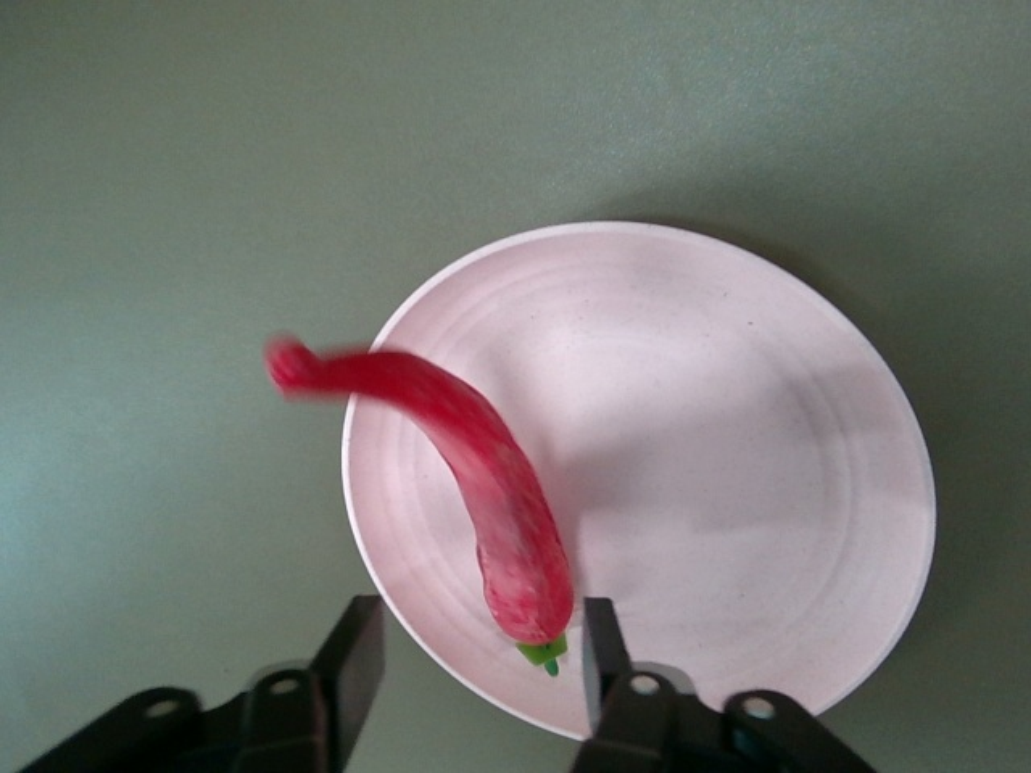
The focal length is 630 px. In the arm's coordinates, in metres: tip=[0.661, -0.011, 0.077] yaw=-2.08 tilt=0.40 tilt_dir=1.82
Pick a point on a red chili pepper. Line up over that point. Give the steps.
Red chili pepper: at (467, 467)
Spot straight below the gripper: (539, 516)
Offset right in the picture: about -0.018 m
Offset up in the picture: about 0.026 m
Picture right, in the arm's axes = (cos(yaw), sin(yaw)) = (cos(-2.08), sin(-2.08)) = (-0.487, -0.873)
Picture up, in the arm's axes = (-sin(yaw), cos(yaw)) = (0.873, -0.487)
Move = offset right * picture right + offset up * picture up = -0.018 * (-0.487, -0.873) + 0.026 * (0.873, -0.487) = (0.031, 0.003) m
Goal = tip + move = (0.661, -0.011) + (0.031, 0.003) = (0.692, -0.008) m
Length of the move = sqrt(0.031^2 + 0.003^2) = 0.031 m
Lined up before the move (within 0.02 m)? 0.031 >= 0.02, so no
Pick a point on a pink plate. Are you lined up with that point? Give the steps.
Pink plate: at (725, 451)
Spot straight below the gripper: (539, 516)
Offset right in the picture: about 0.060 m
Offset up in the picture: about 0.023 m
Picture right, in the arm's axes = (cos(yaw), sin(yaw)) = (cos(-2.08), sin(-2.08)) = (-0.487, -0.873)
Picture up, in the arm's axes = (-sin(yaw), cos(yaw)) = (0.873, -0.487)
Move = offset right * picture right + offset up * picture up = 0.060 * (-0.487, -0.873) + 0.023 * (0.873, -0.487) = (-0.009, -0.064) m
Goal = tip + move = (0.661, -0.011) + (-0.009, -0.064) = (0.652, -0.075) m
Length of the move = sqrt((-0.009)^2 + (-0.064)^2) = 0.065 m
Lined up (within 0.02 m)? 0.065 >= 0.02, so no
